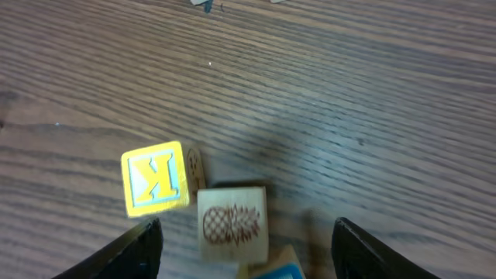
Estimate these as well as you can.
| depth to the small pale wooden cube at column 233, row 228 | 4 inches |
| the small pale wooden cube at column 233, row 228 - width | 1 inch |
